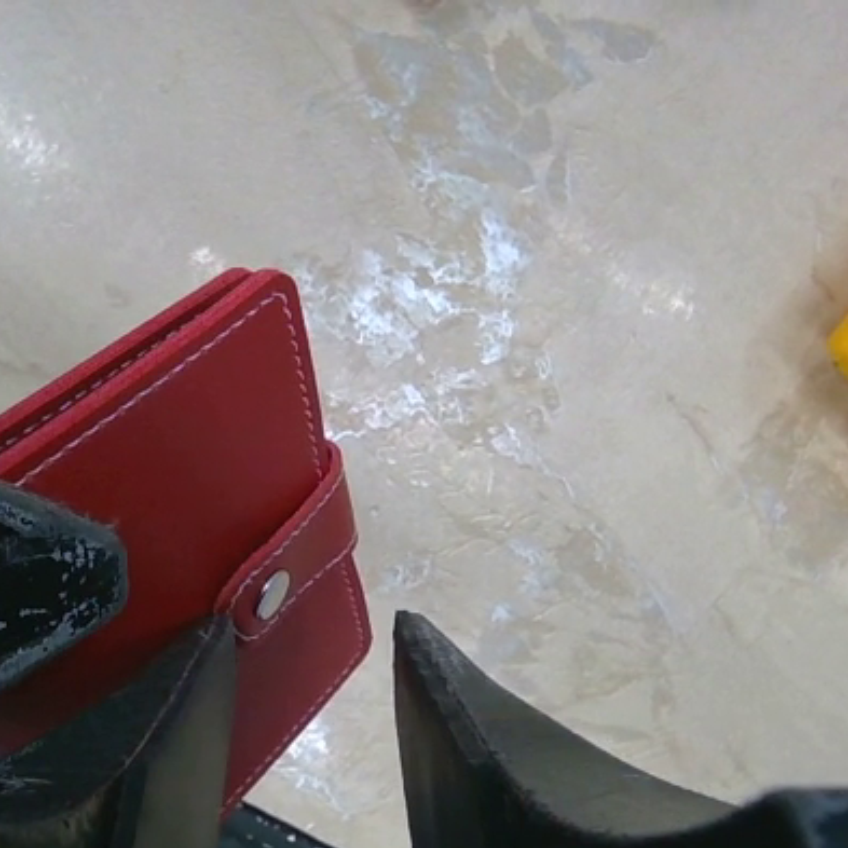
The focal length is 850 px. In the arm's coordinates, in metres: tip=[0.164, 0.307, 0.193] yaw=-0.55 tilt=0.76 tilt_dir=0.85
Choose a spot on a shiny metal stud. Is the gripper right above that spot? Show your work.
Shiny metal stud: pixel (270, 598)
Going straight down, the gripper lands at: (300, 620)
Gap right in the image: about -0.006 m
Gap up in the image: about 0.007 m
Image right, in the arm's axes = (cos(yaw), sin(yaw)) = (cos(-0.55), sin(-0.55)) = (0.853, -0.523)
Image up, in the arm's axes = (-sin(yaw), cos(yaw)) = (0.523, 0.853)
Move = gap right * image right + gap up * image up = -0.006 * (0.853, -0.523) + 0.007 * (0.523, 0.853) = (-0.001, 0.009) m
Target = tip + move = (0.164, 0.307) + (-0.001, 0.009) = (0.163, 0.316) m
Length of the move = sqrt((-0.001)^2 + 0.009^2) = 0.009 m
Lined up (within 0.02 m)? 0.009 < 0.02, so yes
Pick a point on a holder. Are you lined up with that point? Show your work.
Holder: pixel (175, 464)
Going straight down, the gripper lands at: (300, 620)
Gap right in the image: about -0.022 m
Gap up in the image: about 0.031 m
Image right, in the arm's axes = (cos(yaw), sin(yaw)) = (cos(-0.55), sin(-0.55)) = (0.853, -0.523)
Image up, in the arm's axes = (-sin(yaw), cos(yaw)) = (0.523, 0.853)
Move = gap right * image right + gap up * image up = -0.022 * (0.853, -0.523) + 0.031 * (0.523, 0.853) = (-0.003, 0.038) m
Target = tip + move = (0.164, 0.307) + (-0.003, 0.038) = (0.161, 0.345) m
Length of the move = sqrt((-0.003)^2 + 0.038^2) = 0.038 m
Lined up (within 0.02 m)? 0.038 >= 0.02, so no
